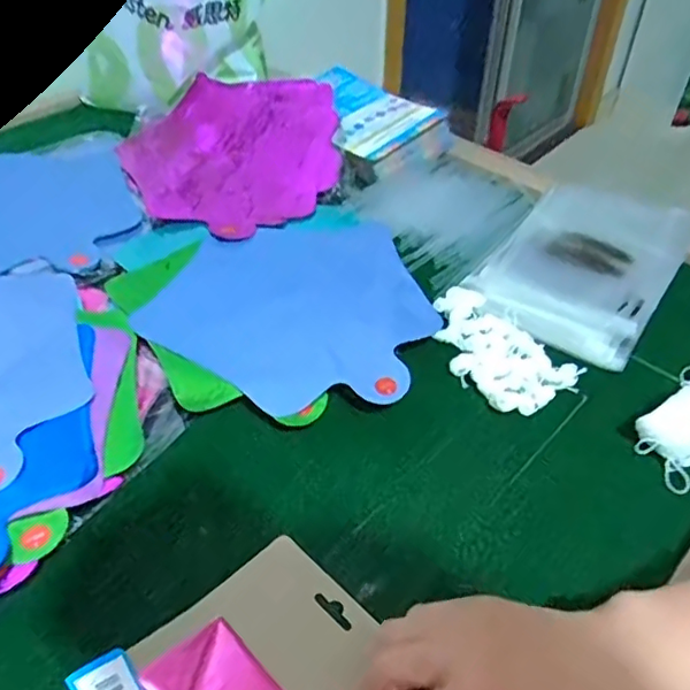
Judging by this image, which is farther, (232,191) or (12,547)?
(232,191)

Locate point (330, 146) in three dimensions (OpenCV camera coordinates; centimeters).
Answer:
(-1.6, -21.8, 71.6)

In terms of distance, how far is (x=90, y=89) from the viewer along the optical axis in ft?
2.783

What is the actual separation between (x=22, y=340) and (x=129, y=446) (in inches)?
5.76

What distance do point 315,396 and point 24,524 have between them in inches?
7.82

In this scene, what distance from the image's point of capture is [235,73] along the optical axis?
0.854 metres

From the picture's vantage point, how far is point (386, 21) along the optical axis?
1.522 metres

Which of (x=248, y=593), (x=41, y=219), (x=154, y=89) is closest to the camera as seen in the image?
(x=248, y=593)

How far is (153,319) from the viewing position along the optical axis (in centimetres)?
52.8

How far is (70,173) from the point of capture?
2.292ft

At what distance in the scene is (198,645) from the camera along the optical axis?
34.4 cm

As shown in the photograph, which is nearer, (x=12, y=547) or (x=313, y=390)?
(x=12, y=547)

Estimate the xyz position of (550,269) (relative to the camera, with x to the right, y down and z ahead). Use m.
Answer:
(0.188, -0.069, 0.595)

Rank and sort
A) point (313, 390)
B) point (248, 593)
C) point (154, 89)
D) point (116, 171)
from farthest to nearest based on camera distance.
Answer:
1. point (154, 89)
2. point (116, 171)
3. point (313, 390)
4. point (248, 593)

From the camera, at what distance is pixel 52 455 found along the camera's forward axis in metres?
0.412

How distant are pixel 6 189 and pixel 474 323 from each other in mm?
492

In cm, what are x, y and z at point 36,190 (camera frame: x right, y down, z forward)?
(-31.7, -15.9, 66.7)

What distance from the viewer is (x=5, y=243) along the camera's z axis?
1.962 ft

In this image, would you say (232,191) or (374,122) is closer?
(232,191)

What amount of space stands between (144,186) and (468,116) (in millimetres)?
2219

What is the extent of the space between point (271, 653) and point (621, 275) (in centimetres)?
43.3

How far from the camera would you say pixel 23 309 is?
528 mm

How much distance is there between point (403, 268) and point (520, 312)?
10.6cm
